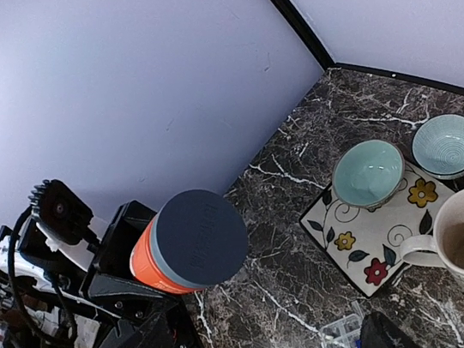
### in the photo, which way should the gripper shift sideways to get out of the way of the blue bowl seen at (446, 144)?
left

### Hey, the gripper's getting a bit close to the teal bowl seen at (369, 171) — which way should it scoot sideways to line up?
right

### After a forward step of 20 inches, would the gripper's fingertips sit short of the teal bowl seen at (369, 171)?
no

